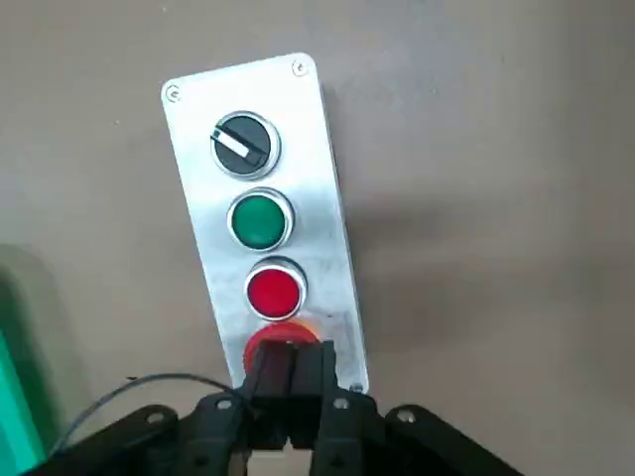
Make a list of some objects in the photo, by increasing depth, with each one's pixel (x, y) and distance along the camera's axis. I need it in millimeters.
1. silver control panel box: [252, 150]; 159 mm
2. green plastic object: [258, 222]; 168 mm

